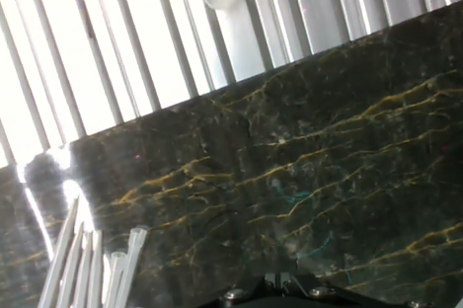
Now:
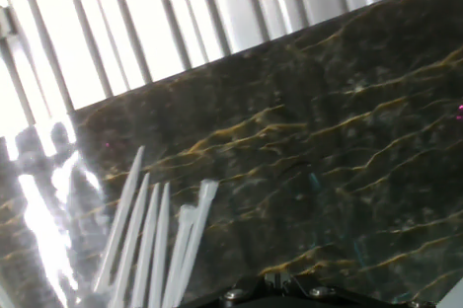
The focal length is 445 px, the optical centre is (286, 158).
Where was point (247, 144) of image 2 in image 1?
[176, 194]
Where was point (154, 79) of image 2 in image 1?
[88, 133]
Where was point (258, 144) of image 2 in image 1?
[186, 194]
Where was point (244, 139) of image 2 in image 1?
[173, 189]
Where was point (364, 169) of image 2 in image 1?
[288, 217]
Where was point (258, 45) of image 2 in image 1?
[186, 101]
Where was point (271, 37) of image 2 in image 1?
[199, 93]
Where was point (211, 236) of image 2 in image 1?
[142, 281]
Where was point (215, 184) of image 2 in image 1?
[144, 232]
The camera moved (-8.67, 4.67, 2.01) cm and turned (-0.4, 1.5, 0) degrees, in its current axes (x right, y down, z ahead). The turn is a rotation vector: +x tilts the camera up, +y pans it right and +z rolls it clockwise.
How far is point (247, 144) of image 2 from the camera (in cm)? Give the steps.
Same point in image 1: (176, 194)
Lens distortion: small
With the camera's turn undone = (176, 194) rotated by (0.4, -1.5, 0) degrees = (164, 191)
Disparity in x = 164 - 247 = -83 px
Pixels from centre = 164 - 286 = -122 px
Depth = (focal length × move right - pixels from centre × move ahead) / disparity = (445 × (-8.67) - (-122) × 2.01) / (-83) = (-3858.15 - (-245.22)) / (-83) = -3612.93 / (-83) = 43.5 cm
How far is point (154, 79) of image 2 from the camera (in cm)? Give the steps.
Same point in image 1: (88, 133)
Lens distortion: small
With the camera's turn undone = (88, 133) rotated by (0.4, -1.5, 0) degrees = (74, 130)
Disparity in x = 74 - 154 = -80 px
Pixels from centre = 74 - 286 = -212 px
Depth = (focal length × move right - pixels from centre × move ahead) / disparity = (445 × (-8.67) - (-212) × 2.01) / (-80) = (-3858.15 - (-426.12)) / (-80) = -3432.03 / (-80) = 42.9 cm
